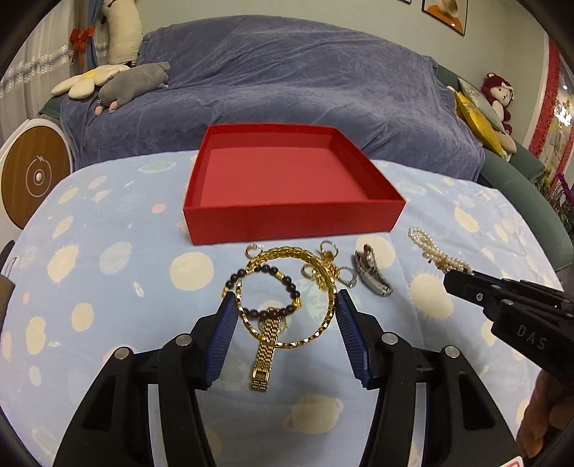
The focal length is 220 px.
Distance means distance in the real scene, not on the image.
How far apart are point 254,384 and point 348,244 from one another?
0.174m

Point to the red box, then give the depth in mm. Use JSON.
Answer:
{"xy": [287, 216], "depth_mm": 213}

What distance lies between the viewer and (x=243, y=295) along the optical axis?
0.620ft

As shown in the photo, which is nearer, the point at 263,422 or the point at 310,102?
the point at 263,422

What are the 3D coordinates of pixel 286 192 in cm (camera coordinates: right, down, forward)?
(-0.3, -6.7, 29.8)

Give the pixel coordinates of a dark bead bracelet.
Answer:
(283,276)

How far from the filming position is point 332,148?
41.1 centimetres

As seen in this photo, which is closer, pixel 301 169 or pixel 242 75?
pixel 301 169

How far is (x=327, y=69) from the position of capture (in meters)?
0.912

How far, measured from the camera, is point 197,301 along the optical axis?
7.02 inches

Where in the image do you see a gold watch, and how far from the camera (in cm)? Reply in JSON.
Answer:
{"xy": [267, 355], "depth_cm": 15.2}

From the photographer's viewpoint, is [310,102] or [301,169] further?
[310,102]

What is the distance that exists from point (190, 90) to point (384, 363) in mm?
1131

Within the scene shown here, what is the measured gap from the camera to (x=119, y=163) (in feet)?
1.095

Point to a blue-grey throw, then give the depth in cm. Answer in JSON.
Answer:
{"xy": [287, 79], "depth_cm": 90.9}

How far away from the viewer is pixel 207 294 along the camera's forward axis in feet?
0.607

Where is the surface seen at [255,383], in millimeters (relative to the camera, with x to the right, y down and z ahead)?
(-23, 101, 135)

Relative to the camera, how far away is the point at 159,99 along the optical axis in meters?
0.685

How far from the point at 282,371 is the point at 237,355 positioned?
0.120 ft

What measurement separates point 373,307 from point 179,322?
0.174m

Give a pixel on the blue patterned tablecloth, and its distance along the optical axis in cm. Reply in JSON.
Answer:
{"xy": [107, 223], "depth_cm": 22.6}

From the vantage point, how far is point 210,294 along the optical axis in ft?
0.608
